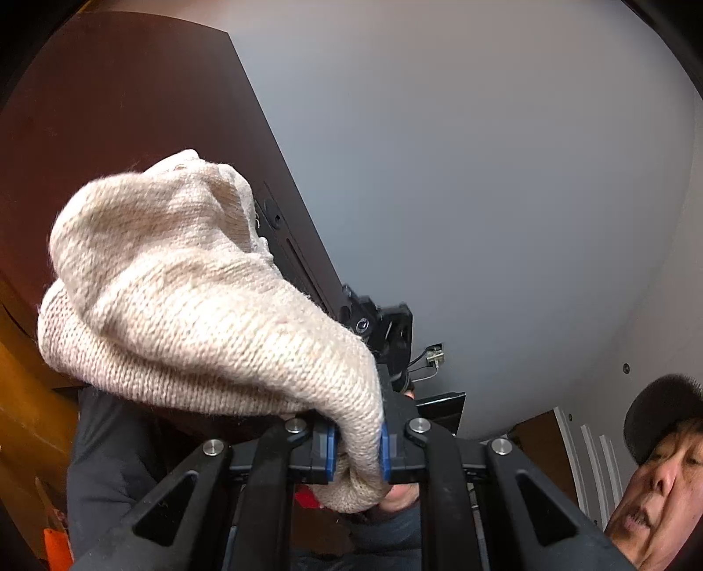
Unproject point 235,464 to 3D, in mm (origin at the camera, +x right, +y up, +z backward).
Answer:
(-36, -50, -65)

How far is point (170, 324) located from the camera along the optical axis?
0.062 meters

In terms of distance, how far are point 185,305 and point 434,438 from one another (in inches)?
3.31

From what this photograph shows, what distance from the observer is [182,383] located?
2.85 inches

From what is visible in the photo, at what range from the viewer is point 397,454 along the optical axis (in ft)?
0.235

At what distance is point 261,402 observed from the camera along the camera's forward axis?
8.3 centimetres

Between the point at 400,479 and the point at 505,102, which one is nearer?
the point at 400,479

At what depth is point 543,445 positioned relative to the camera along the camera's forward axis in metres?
2.428

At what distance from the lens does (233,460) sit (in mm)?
67

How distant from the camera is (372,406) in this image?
0.078m

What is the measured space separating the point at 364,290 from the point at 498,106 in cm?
82.8

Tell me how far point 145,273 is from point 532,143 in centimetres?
100.4

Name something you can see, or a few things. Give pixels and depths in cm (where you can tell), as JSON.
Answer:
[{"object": "cream knit garment", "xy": [185, 290], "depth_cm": 6.8}, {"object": "brown cabinet", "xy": [110, 110]}, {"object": "person", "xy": [659, 475]}]

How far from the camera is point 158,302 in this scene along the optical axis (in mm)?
63

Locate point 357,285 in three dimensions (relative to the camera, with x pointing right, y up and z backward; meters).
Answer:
(0.019, 0.052, -1.046)

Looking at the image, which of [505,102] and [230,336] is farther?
[505,102]

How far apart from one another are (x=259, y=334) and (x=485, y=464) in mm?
77

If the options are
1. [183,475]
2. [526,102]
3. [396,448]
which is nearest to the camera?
[183,475]
